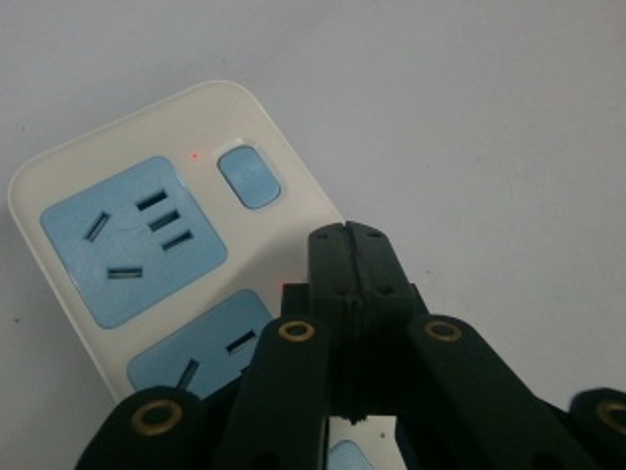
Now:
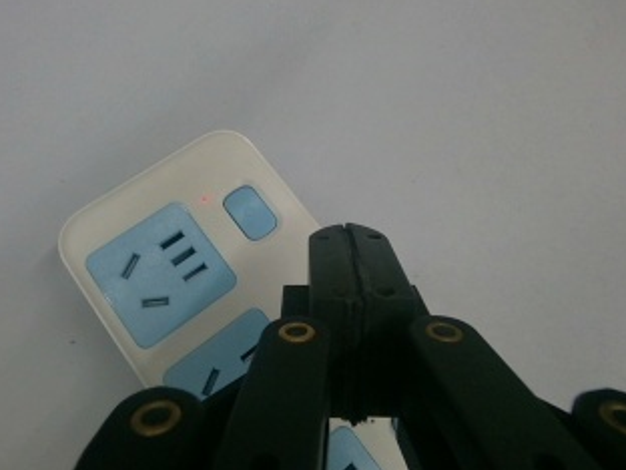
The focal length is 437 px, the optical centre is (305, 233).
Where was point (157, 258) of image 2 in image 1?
[131, 220]
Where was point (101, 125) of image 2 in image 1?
[76, 69]
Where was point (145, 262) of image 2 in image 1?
[116, 223]
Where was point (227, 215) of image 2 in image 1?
[221, 177]
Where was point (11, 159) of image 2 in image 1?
out of view
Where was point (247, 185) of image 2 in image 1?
[248, 145]
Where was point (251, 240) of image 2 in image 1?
[248, 208]
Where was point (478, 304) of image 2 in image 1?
[495, 307]
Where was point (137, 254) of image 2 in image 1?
[107, 213]
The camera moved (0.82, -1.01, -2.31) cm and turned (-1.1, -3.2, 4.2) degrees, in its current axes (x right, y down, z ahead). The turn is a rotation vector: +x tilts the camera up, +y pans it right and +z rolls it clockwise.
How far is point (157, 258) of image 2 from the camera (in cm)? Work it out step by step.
In image 1: (131, 220)
Lens distortion: small
With the camera's turn undone = (131, 220) rotated by (1.1, 3.2, -4.2) degrees = (158, 224)
Shift in y = 224 - 258 = -34 px
Pixels from centre = 224 - 233 = -9 px
Depth = (focal length * move down - pixels from centre * move ahead) / shift = (437 * (-1.01) - (-9) * (-2.31)) / (-34) = (-441.37 - 20.79) / (-34) = -462.16 / (-34) = 13.6 cm
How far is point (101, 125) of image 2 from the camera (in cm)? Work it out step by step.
In image 1: (76, 69)
Lens distortion: small
With the camera's turn undone = (76, 69) rotated by (1.1, 3.2, -4.2) degrees = (93, 80)
Shift in y = 80 - 125 = -45 px
Pixels from centre = 80 - 233 = -153 px
Depth = (focal length * move down - pixels from centre * move ahead) / shift = (437 * (-1.01) - (-153) * (-2.31)) / (-45) = (-441.37 - 353.43) / (-45) = -794.8 / (-45) = 17.7 cm
